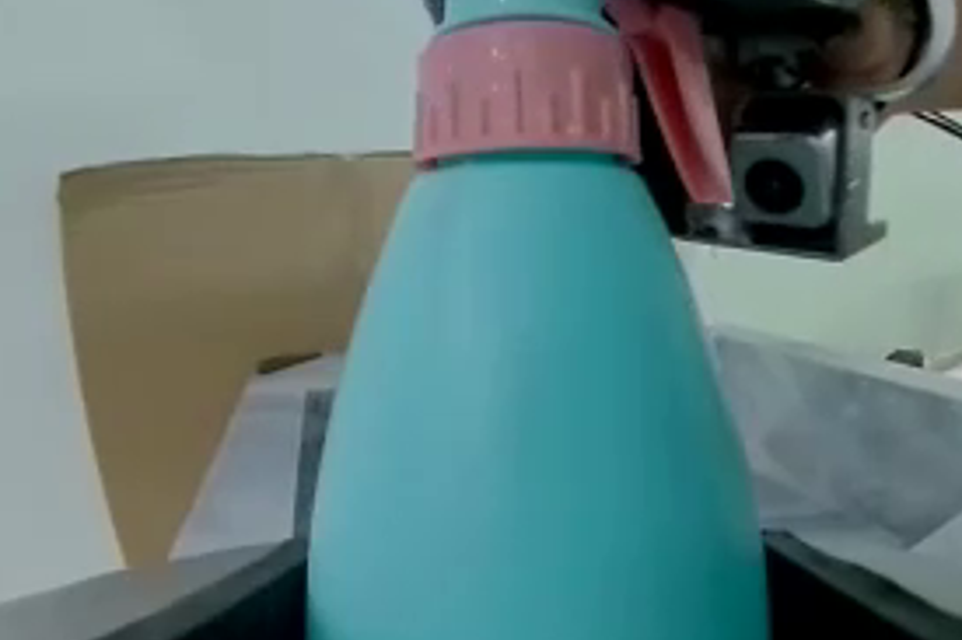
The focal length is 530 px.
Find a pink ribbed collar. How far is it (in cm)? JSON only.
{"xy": [529, 96], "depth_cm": 8.1}
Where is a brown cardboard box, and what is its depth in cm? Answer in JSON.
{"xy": [190, 340], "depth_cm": 48.8}
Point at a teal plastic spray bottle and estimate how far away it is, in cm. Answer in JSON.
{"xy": [536, 585], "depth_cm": 6.3}
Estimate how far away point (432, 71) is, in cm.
8.7
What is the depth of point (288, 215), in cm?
51.7
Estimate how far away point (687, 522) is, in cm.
7.0
